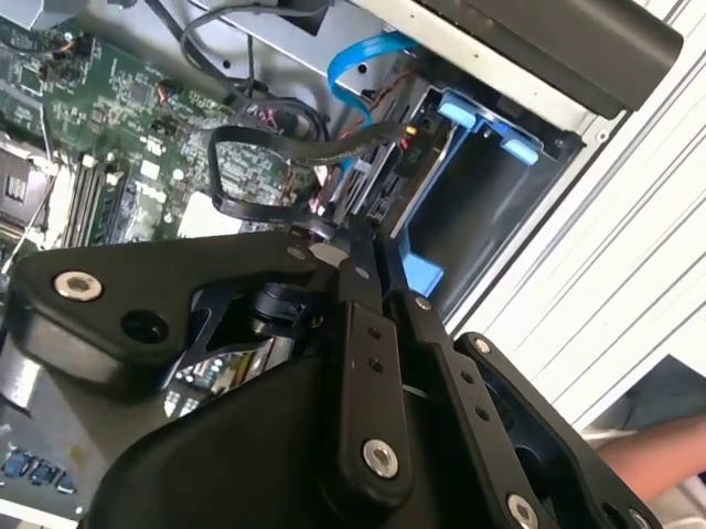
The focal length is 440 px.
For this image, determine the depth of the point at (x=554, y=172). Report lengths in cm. 19.4 cm
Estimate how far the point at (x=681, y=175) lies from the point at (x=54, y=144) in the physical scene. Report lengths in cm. 49.6 cm
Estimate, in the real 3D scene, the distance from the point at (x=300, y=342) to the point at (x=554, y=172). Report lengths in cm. 14.4 cm
